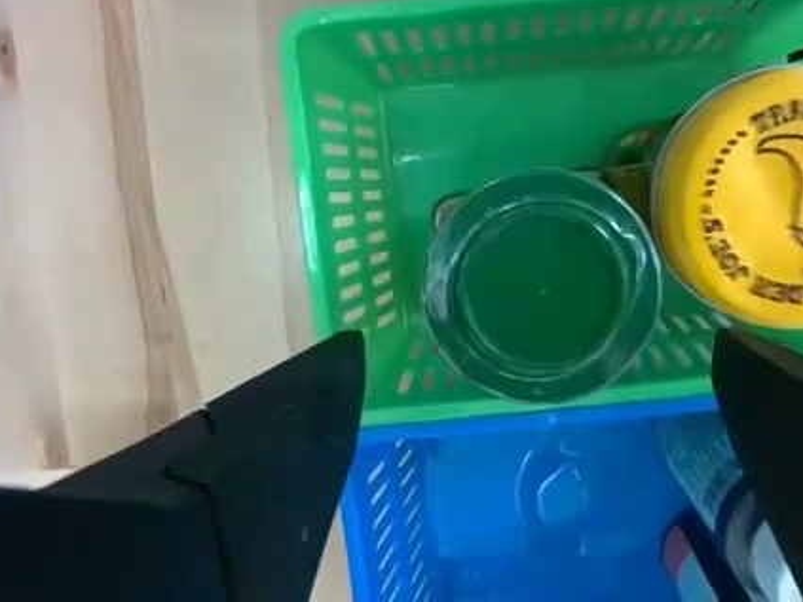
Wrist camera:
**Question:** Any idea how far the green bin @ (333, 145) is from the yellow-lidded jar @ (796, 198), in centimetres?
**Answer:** 12.3 centimetres

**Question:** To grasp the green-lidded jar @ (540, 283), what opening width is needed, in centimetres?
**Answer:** 4.4 centimetres

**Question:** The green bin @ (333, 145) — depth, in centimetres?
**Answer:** 17.7 centimetres

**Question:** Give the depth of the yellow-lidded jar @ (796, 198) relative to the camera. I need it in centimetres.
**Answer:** 11.2 centimetres

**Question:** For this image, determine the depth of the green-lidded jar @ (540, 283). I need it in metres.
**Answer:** 0.115 metres

